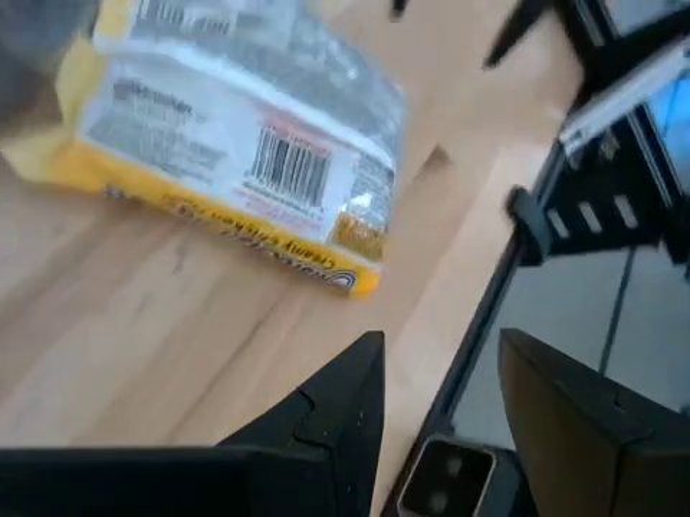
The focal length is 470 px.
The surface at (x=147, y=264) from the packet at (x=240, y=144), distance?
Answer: 5.6cm.
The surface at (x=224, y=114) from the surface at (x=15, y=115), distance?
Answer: 6.4cm.
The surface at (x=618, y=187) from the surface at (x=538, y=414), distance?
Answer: 52.1cm.
